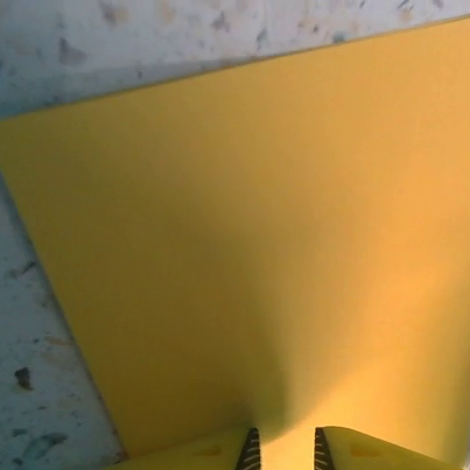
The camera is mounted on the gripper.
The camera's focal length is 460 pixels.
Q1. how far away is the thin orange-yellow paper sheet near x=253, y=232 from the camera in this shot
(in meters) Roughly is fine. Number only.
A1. 0.08

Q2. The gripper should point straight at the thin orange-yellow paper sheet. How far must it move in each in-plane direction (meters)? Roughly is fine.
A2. left: 0.01, up: 0.05

